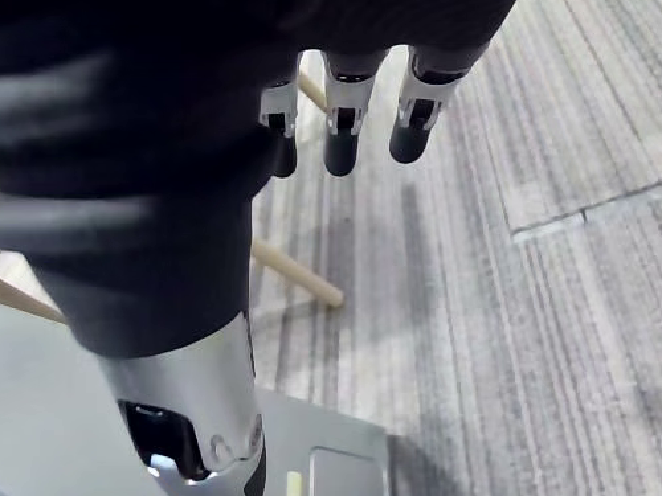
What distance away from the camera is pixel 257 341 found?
1.847 feet

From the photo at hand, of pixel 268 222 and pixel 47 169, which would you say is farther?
pixel 268 222

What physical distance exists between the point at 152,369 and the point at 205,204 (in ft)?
0.054

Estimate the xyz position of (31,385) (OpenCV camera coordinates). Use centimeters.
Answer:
(-13.2, 6.1, 16.5)

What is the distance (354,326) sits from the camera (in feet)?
1.518

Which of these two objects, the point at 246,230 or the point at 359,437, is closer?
the point at 246,230

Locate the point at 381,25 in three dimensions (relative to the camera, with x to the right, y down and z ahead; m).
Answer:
(0.009, -0.042, 0.078)

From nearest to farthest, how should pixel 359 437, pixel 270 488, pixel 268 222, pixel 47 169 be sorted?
pixel 47 169, pixel 270 488, pixel 359 437, pixel 268 222

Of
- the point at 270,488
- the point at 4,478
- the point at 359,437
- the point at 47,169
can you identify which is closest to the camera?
the point at 47,169

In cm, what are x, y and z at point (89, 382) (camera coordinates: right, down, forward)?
(-11.8, 6.6, 18.5)

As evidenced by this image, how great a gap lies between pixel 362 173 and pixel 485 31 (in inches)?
19.73

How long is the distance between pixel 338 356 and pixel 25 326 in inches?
13.07

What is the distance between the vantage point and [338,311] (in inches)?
19.31

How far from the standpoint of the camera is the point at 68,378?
178 mm

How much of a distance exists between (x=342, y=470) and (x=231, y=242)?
1.033 feet

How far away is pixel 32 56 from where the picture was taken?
3.6cm

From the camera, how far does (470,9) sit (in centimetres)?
8.1

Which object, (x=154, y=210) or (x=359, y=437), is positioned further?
(x=359, y=437)

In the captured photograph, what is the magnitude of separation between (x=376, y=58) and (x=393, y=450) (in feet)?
1.130

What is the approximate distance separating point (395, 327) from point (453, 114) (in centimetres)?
28.7

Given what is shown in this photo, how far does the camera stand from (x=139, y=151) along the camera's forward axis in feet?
0.109

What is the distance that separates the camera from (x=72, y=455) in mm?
167

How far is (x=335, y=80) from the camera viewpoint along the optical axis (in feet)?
0.453
